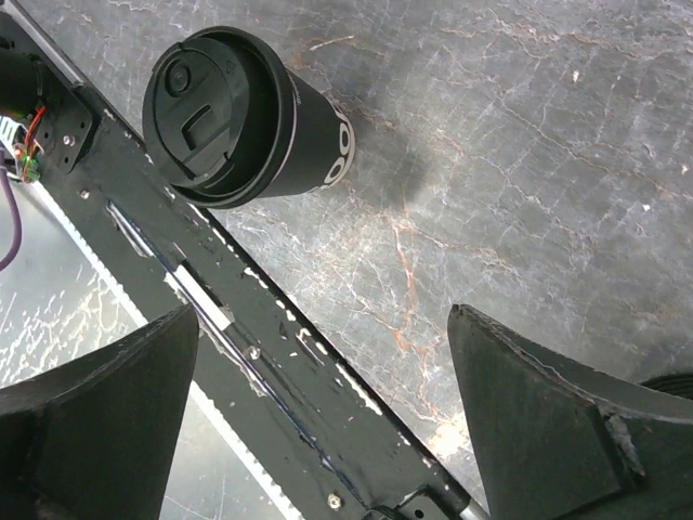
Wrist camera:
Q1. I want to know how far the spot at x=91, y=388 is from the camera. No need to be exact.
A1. It's roughly 81 mm from the lens.

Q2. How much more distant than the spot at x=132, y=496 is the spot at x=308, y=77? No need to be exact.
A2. Around 233 mm deeper.

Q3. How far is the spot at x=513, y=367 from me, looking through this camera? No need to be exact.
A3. 99 mm from the camera.

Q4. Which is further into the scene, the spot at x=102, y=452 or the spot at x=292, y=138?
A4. The spot at x=292, y=138.

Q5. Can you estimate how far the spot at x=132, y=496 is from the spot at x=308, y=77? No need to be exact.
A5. Estimated: 294 mm.

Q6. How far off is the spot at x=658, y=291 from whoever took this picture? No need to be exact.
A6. About 250 mm.

